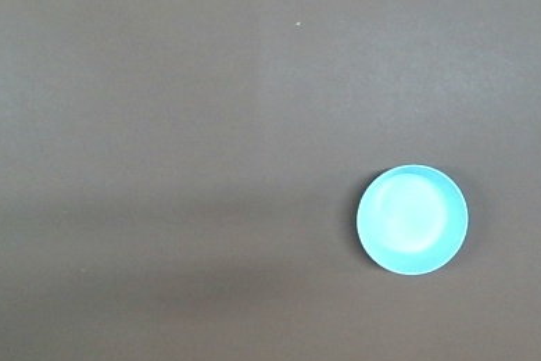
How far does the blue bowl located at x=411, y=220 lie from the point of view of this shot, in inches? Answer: 24.1
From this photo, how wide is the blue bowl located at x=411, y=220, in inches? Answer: 4.9
